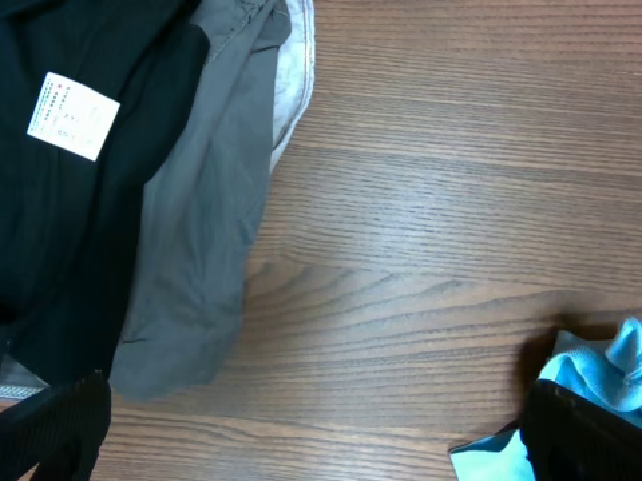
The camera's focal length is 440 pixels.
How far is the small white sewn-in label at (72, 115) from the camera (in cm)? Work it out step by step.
Real size ≈ 2.7 cm
Edges: (60, 146), (85, 85)
Apparent size = √((85 − 60)² + (146 − 85)²) = 66 px
Distance from the camera = focal length × real size ÷ apparent size = 440 × 2.7 ÷ 66 = 18.0 cm
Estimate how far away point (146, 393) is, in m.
0.267
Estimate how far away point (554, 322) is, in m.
0.336
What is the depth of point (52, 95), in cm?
17.6
